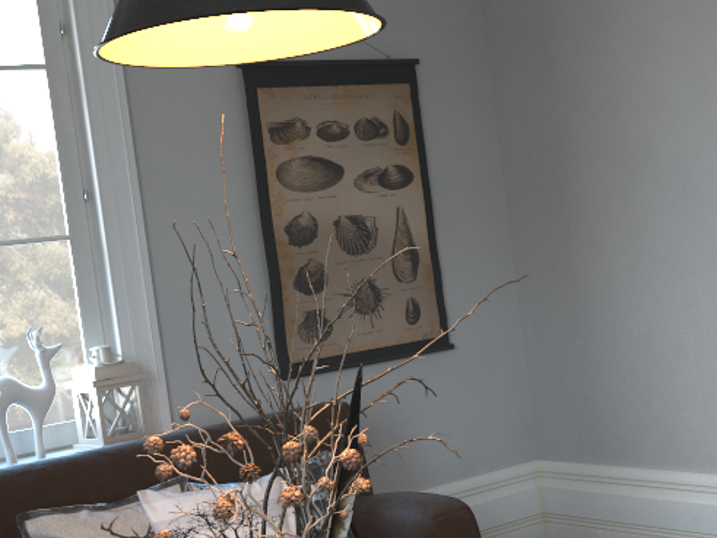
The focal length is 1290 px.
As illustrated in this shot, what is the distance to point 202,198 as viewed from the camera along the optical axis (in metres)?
4.55

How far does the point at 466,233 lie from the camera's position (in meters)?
5.17

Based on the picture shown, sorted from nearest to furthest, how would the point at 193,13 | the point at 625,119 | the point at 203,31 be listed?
the point at 193,13
the point at 203,31
the point at 625,119

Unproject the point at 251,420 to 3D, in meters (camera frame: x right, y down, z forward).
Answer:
(-0.32, 0.46, 3.98)

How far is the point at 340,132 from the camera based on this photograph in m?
4.83

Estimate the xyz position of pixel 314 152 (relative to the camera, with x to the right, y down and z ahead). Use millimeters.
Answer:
(-157, -422, 4756)

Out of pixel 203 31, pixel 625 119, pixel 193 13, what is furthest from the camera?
pixel 625 119

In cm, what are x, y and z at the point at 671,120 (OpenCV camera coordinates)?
(110, -52, 449)

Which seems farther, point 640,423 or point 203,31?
point 640,423

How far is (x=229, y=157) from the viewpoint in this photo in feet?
15.1

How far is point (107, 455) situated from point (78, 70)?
136cm

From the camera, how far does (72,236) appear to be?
14.2 feet

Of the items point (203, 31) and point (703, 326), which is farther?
point (703, 326)

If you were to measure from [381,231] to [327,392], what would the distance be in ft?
2.10

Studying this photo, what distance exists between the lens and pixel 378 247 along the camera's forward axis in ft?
16.0

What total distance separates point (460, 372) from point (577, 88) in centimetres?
119

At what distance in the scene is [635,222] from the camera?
4685 millimetres

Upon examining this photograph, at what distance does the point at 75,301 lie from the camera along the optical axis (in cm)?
433

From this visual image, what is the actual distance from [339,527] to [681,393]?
2568mm

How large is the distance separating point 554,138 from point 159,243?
159 cm

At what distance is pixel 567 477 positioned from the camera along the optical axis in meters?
5.11

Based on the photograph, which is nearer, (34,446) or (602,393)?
(34,446)

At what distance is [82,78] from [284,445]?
241cm
